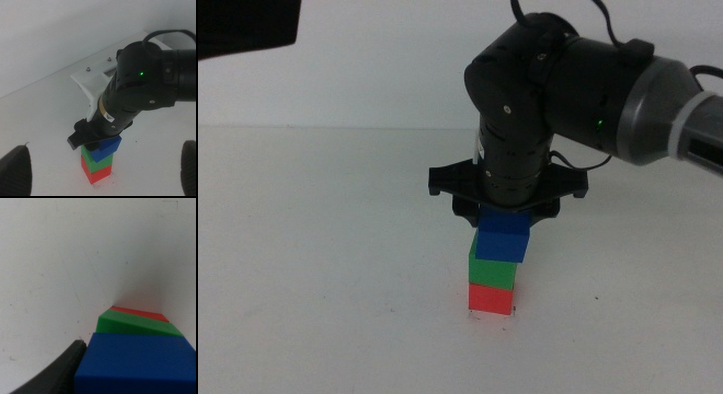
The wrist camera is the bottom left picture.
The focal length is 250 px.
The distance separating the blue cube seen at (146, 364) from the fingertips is 1.7cm.
